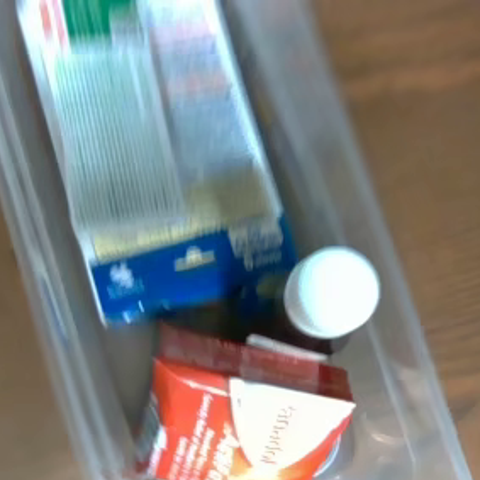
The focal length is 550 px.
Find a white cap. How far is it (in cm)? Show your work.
Position in the image: (334, 285)
Edges: (297, 327), (365, 259)
Size in pixels = √((365 − 297)² + (327 − 259)²) = 96 px
Real size ≈ 3.4 cm
Distance = focal length × real size / size in pixels = 550 × 3.4 / 96 = 19.5 cm
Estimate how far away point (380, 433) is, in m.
0.301
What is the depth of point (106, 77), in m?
0.245
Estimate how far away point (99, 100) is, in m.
0.243
